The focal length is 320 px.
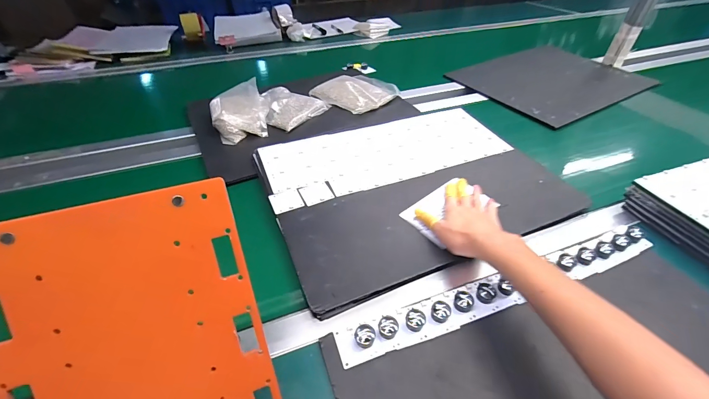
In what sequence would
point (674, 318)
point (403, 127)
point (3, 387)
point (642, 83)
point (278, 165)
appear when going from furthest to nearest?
1. point (642, 83)
2. point (403, 127)
3. point (278, 165)
4. point (674, 318)
5. point (3, 387)

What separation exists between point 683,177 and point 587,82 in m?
0.521

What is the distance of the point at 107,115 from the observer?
137.0cm

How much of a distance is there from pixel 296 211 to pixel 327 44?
3.043ft

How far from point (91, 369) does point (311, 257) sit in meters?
0.254

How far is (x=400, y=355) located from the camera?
0.352 m

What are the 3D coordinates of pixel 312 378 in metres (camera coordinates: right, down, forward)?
(-0.044, 0.189, 0.336)

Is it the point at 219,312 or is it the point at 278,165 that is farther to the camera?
the point at 278,165

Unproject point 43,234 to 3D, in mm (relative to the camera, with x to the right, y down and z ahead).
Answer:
(-196, 22, 201)

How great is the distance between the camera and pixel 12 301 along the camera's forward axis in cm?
19.8

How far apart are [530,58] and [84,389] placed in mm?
1323

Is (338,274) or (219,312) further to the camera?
(338,274)

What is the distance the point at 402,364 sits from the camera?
13.61 inches

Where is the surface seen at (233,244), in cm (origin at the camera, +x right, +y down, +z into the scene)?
(-8.9, 3.3, 23.5)

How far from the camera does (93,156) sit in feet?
2.091

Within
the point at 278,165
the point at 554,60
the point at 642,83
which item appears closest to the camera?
the point at 278,165

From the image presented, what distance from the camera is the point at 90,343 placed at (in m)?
0.213

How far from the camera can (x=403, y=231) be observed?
1.579ft

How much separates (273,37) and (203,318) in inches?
43.69

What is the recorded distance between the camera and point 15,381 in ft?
0.656

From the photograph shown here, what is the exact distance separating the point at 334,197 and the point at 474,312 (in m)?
0.267

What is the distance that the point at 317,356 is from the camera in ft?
1.157
